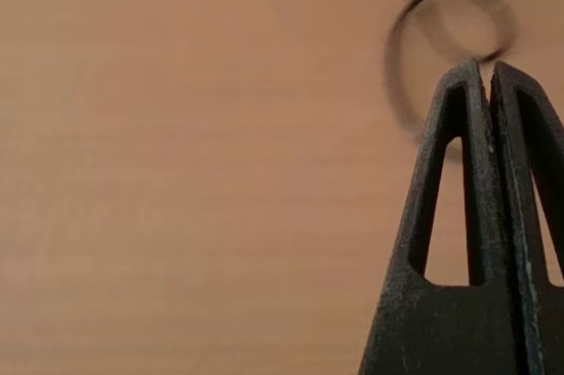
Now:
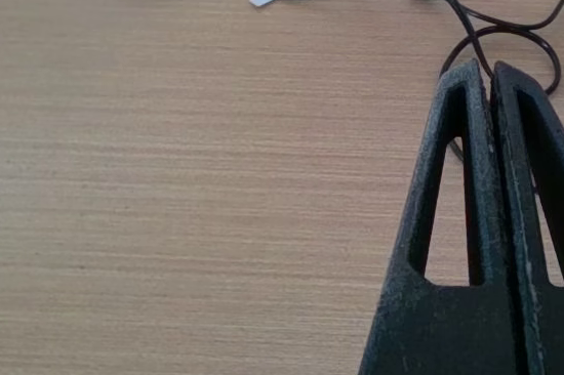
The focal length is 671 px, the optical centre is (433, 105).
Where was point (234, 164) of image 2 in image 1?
[192, 143]
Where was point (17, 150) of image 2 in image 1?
out of view
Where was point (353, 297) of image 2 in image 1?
[317, 275]
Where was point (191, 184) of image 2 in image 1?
[150, 166]
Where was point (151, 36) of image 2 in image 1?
[90, 0]
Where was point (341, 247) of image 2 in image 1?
[304, 225]
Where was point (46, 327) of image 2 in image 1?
[25, 320]
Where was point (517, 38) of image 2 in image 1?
out of view
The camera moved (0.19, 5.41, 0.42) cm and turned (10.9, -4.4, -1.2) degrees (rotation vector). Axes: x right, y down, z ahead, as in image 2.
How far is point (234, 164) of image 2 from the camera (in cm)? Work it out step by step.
Match in image 1: (192, 143)
Lens distortion: small
Corrected for the turn = (192, 143) rotated by (-10.9, 4.4, 1.2) degrees = (241, 267)
Disparity in y = 267 − 164 = 103 px
Pixels from centre = 267 − 105 = 162 px
Depth = (focal length × move down − pixels from centre × move ahead) ÷ disparity = (671 × 5.41 − 162 × 0.42) ÷ 103 = (3630.11 − 68.04) ÷ 103 = 3562.07 ÷ 103 = 34.6 cm
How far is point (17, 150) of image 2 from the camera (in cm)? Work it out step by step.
Match in image 1: out of view, so can't triangulate
Estimated depth ≈ 35.1 cm
